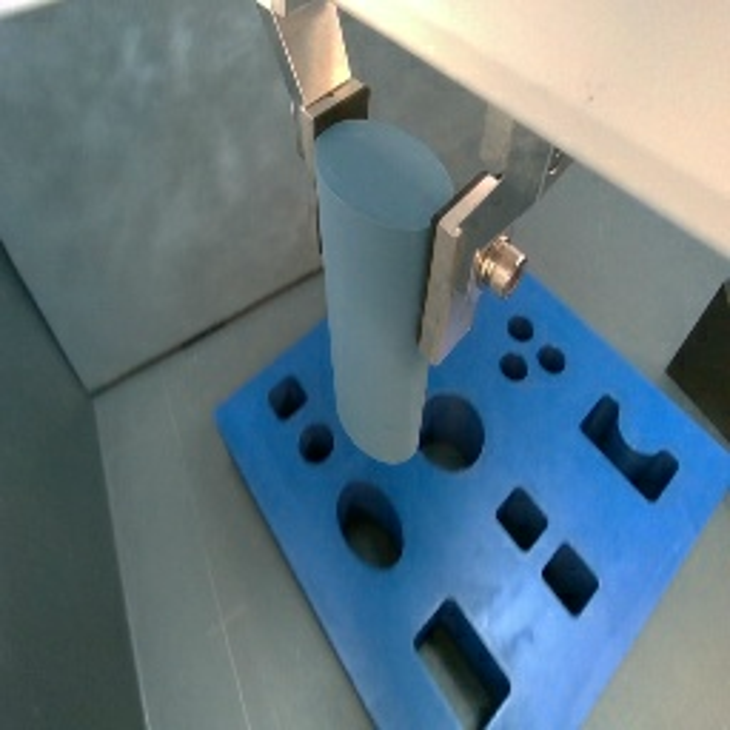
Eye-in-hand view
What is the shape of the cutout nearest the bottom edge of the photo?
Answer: It is a rectangle with rounded corners.
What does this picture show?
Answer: A metal gripper holds a smooth grey-blue cylindrical piece above a blue board with holes of various shapes, inside a grey bin.
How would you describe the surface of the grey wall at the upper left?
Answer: It has a cloudy, mottled look with lighter and darker patches.
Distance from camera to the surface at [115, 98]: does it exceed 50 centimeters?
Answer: no
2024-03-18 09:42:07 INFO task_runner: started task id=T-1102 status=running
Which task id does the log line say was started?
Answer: The log line says task T-1102 was started.
